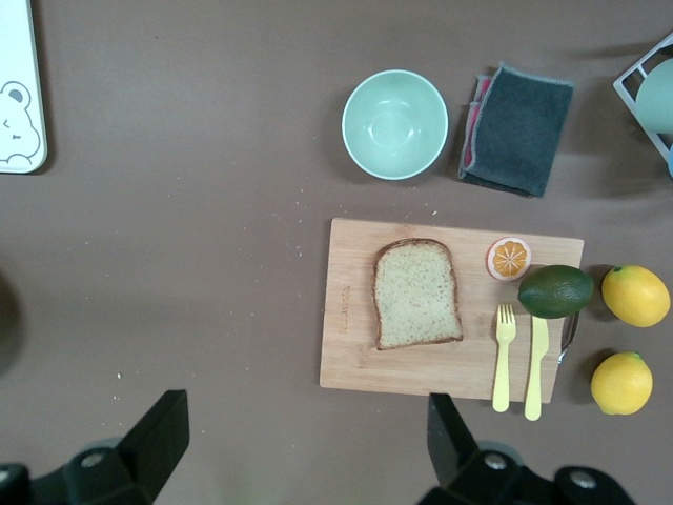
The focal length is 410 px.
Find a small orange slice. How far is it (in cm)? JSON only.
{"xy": [508, 260], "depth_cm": 52.5}
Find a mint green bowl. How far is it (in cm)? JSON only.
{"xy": [395, 116], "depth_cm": 49.3}
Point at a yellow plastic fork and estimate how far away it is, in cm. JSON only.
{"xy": [506, 330], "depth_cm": 53.8}
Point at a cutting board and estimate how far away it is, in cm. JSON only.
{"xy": [459, 368], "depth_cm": 56.4}
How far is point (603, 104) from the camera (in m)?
0.501
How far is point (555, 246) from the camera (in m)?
0.524
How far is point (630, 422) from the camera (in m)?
0.589
